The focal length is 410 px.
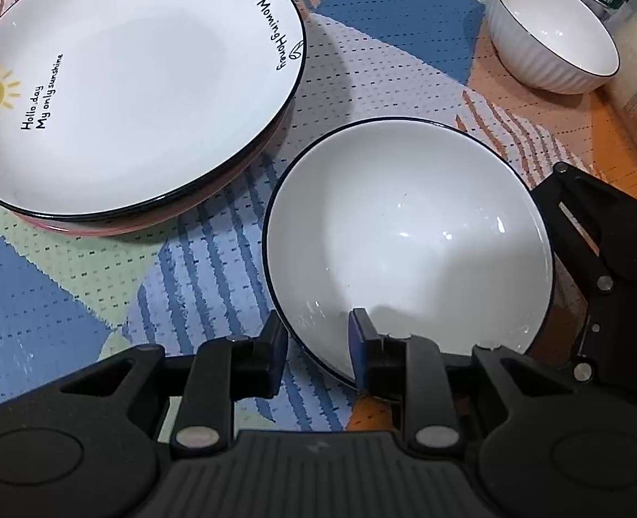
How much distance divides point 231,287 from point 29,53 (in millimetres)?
197

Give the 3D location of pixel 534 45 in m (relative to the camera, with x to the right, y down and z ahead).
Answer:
(0.143, -0.137, 0.216)

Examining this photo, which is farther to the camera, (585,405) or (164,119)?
(164,119)

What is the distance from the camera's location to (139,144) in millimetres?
205

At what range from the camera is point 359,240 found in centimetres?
18.8

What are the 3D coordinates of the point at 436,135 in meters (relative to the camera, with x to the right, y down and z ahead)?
(0.053, -0.054, 0.173)

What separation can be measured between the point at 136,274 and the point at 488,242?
0.571ft

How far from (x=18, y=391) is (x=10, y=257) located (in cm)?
7.5

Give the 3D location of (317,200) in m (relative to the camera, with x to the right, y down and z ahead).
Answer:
(-0.001, -0.025, 0.172)

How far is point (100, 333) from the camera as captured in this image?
183 millimetres

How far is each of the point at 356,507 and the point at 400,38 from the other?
0.985 feet

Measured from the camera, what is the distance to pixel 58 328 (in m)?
0.18

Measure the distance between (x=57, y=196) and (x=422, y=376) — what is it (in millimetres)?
188

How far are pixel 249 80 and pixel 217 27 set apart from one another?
50 mm

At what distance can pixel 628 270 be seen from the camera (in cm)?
13.4

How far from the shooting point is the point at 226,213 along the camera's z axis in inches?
8.32

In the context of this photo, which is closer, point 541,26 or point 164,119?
point 164,119

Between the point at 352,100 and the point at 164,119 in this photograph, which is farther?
the point at 352,100

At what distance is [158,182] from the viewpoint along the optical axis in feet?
0.63

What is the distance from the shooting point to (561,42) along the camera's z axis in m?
0.27

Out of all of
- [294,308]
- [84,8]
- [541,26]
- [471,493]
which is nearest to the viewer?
[471,493]

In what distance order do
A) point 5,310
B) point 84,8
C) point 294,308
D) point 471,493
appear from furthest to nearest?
point 84,8
point 5,310
point 294,308
point 471,493

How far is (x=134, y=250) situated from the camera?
7.83 inches
